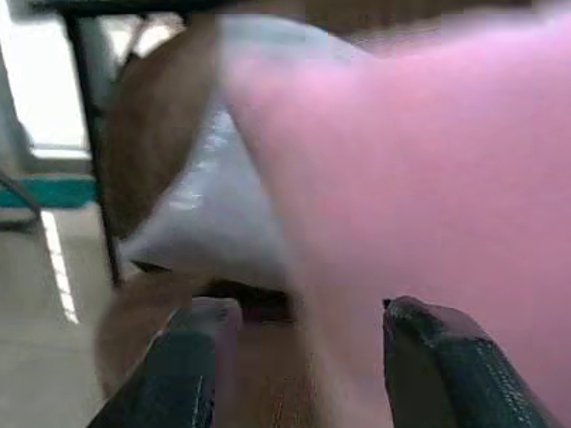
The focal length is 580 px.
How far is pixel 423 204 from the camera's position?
0.20 metres

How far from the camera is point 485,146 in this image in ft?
0.66

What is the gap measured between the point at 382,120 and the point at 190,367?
15.8cm

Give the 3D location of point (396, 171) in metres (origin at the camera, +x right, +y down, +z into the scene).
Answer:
(0.039, -0.014, 0.206)

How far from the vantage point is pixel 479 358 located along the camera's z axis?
7.3 cm

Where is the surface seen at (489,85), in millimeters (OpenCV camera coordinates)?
(71, -44, 207)

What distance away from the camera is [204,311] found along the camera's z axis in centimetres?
8.9

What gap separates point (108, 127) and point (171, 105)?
0.09 m

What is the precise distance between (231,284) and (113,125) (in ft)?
0.87

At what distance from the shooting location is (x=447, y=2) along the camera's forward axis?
0.85m

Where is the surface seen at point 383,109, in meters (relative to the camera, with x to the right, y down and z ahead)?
(0.035, -0.037, 0.213)

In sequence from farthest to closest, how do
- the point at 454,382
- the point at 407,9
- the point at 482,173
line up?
the point at 407,9
the point at 482,173
the point at 454,382

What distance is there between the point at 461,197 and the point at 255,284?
359mm

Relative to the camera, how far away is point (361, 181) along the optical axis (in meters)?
0.21

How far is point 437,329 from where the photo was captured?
0.08 meters

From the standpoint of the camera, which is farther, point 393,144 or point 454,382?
point 393,144

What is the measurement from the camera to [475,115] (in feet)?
0.67

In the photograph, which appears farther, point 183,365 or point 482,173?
point 482,173

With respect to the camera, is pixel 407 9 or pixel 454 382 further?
pixel 407 9

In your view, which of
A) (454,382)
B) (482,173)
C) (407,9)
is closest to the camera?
(454,382)

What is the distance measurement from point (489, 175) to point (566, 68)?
47mm

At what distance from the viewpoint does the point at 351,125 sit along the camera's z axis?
216 millimetres

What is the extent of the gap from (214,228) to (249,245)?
0.04m
